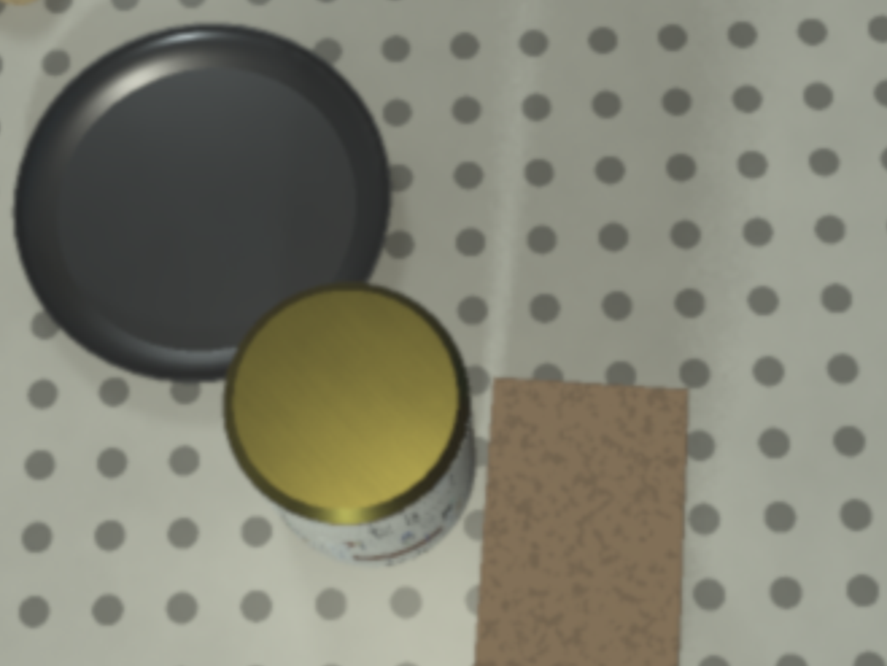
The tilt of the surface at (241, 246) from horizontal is 0°.
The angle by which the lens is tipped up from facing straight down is 16°.
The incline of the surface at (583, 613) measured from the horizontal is 0°.
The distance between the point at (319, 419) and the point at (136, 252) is 0.16 m.
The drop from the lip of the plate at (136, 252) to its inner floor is 0.01 m.
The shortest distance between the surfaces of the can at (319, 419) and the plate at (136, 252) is 0.01 m.
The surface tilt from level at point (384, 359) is 0°.
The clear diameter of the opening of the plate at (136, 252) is 0.14 m.
